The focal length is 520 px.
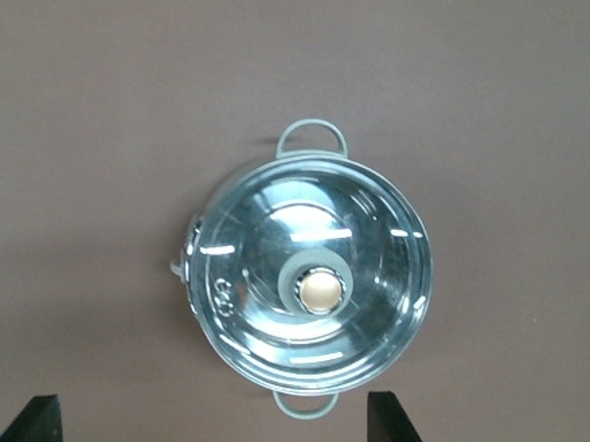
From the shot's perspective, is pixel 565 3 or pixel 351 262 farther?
pixel 565 3

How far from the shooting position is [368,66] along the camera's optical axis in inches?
24.74

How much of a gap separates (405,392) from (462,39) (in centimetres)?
44.0

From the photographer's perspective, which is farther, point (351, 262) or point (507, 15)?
point (507, 15)

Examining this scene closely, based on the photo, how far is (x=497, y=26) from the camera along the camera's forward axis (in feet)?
2.100

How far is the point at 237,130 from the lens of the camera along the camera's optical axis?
0.621m

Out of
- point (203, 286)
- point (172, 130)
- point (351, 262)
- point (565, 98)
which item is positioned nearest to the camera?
point (203, 286)

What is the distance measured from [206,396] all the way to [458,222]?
382 mm

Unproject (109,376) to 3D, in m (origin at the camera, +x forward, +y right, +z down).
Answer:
(0.635, -0.233, 0.196)

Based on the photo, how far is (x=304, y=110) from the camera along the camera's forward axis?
0.626m

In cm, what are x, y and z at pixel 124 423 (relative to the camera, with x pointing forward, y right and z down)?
(64.2, -21.6, 25.7)

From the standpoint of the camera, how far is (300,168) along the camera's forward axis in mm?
515

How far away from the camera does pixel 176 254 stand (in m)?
0.629

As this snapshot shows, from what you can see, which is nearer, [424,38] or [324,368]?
[324,368]

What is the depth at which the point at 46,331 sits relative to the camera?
62.0 centimetres

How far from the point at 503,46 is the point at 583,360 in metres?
0.408

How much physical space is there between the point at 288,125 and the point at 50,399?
20.42 inches

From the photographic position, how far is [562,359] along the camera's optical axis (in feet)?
2.263

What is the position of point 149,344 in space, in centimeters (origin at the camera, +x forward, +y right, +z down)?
(63.6, -18.1, 15.4)

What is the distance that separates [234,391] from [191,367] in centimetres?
6.2

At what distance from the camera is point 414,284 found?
21.25 inches

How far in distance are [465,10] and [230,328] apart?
0.463m

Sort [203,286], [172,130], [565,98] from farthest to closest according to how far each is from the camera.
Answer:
1. [565,98]
2. [172,130]
3. [203,286]
